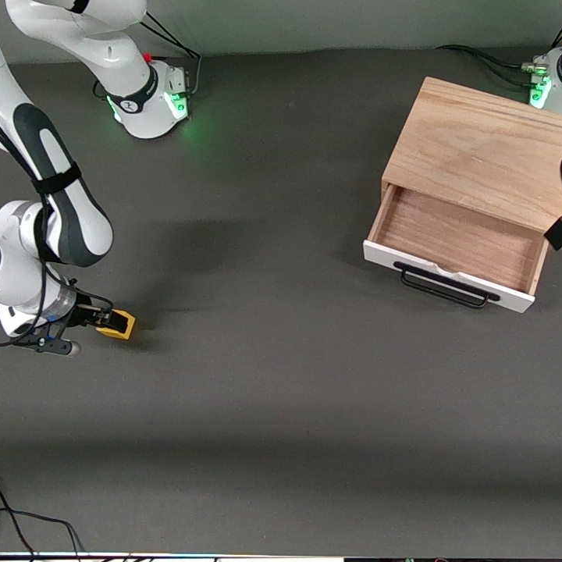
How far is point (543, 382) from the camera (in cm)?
101.9
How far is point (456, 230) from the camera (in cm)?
100.5
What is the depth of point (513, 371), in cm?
103.0
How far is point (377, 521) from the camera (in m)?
0.947
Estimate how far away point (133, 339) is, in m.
1.080
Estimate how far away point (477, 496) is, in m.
0.955
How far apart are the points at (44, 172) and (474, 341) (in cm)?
81.9
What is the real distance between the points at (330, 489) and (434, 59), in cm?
106.1
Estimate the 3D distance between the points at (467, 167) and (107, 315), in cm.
73.4
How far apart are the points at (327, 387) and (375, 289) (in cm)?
23.3
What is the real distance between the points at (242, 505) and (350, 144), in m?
0.826
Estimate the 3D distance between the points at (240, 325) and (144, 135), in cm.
55.0
